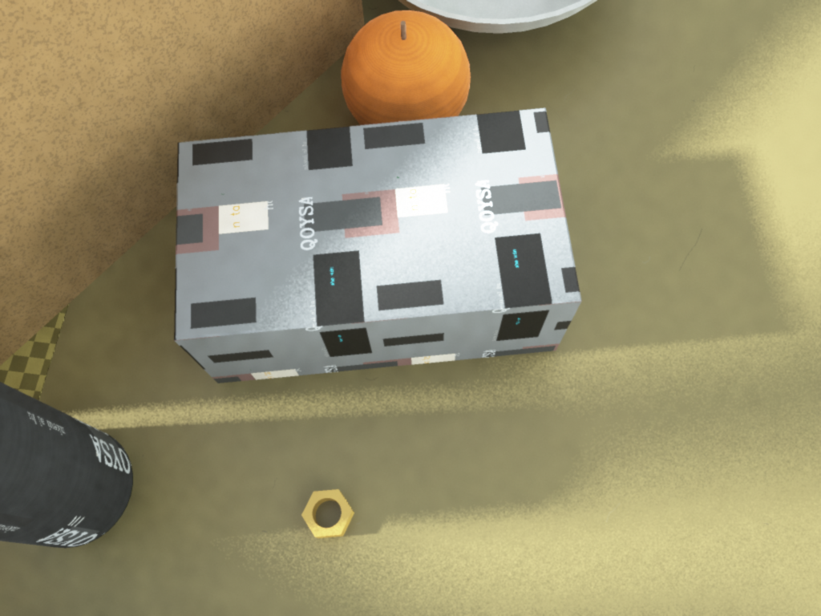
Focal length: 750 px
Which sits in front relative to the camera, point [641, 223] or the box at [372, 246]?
the box at [372, 246]
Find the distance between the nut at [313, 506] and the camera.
13.0 in
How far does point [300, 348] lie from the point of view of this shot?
12.7 in
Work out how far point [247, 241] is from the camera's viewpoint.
12.3 in
